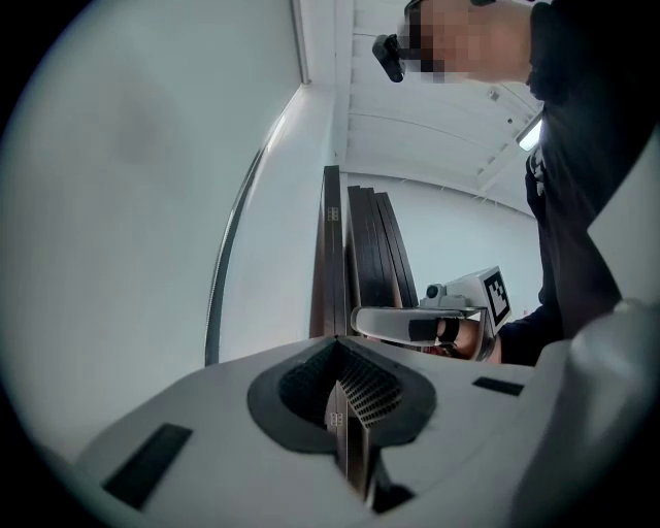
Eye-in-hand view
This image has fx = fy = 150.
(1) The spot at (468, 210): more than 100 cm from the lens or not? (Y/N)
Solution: Y
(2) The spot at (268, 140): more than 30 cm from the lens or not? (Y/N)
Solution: Y
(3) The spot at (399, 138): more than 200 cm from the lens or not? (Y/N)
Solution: N
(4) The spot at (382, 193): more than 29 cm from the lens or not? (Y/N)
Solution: Y
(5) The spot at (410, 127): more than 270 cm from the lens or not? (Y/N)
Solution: N
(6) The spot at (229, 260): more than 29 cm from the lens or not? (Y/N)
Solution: Y
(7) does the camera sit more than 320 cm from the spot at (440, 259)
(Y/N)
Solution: N
